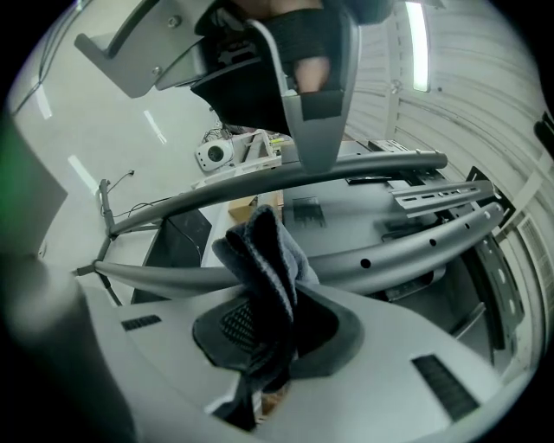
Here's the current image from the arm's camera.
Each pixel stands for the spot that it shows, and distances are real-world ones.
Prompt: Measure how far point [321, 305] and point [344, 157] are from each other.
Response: ~0.271 metres

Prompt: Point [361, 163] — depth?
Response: It's roughly 0.231 metres from the lens.

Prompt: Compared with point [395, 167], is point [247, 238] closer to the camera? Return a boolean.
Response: True

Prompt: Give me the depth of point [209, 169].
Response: The camera is 1.371 metres from point [209, 169].

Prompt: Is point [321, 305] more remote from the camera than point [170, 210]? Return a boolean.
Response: False

